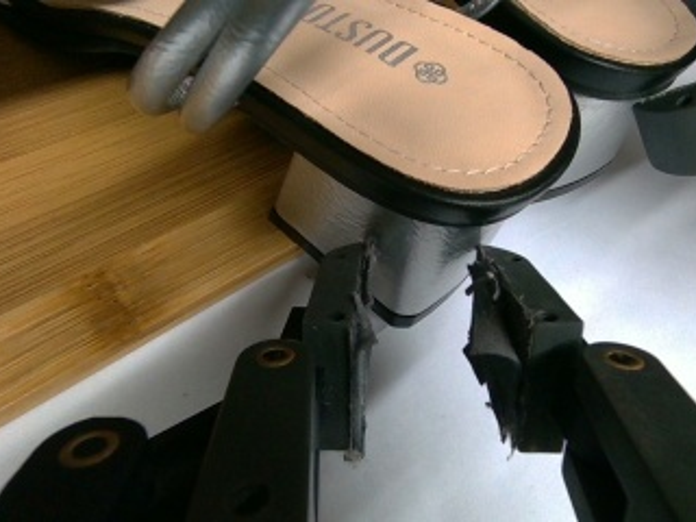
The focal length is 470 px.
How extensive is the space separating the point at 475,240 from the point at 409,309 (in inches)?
1.19

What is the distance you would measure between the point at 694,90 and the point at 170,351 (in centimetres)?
14.1

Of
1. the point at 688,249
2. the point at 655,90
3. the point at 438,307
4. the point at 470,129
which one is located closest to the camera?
the point at 470,129

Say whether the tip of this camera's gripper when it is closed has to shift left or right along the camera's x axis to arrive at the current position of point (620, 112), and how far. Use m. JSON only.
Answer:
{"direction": "right", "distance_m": 0.050}

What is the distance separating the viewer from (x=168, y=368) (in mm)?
119

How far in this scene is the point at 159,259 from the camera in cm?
12.3

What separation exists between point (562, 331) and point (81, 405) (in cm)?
10.7

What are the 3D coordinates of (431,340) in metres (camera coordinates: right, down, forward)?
(0.024, 0.022, 0.131)

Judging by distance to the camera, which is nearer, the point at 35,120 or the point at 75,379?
the point at 75,379

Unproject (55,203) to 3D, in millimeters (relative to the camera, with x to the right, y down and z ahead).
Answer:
(-77, -15, 130)

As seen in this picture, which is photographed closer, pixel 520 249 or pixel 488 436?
pixel 488 436

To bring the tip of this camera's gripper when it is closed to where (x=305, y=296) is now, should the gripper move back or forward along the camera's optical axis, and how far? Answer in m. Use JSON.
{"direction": "forward", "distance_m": 0.021}

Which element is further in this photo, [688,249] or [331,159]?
[688,249]

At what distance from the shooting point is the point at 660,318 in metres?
0.146

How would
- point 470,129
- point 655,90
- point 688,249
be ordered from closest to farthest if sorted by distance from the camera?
point 470,129
point 655,90
point 688,249

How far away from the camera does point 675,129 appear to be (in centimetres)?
10.6

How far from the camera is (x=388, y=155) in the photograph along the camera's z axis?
8.0cm

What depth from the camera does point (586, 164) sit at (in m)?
0.134

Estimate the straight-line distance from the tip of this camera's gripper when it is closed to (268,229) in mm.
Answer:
47

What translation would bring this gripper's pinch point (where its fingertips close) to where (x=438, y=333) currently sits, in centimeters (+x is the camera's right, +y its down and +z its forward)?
(0.7, 1.4, 2.0)

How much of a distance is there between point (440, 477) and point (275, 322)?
0.058m

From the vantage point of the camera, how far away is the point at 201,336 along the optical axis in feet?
0.407

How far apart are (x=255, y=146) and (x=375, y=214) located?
66 millimetres

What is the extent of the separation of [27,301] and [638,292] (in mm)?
175

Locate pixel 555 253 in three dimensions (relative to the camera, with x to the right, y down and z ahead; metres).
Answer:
(0.068, -0.002, 0.150)

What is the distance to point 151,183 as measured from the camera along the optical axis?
136mm

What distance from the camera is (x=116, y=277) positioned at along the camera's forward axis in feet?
0.391
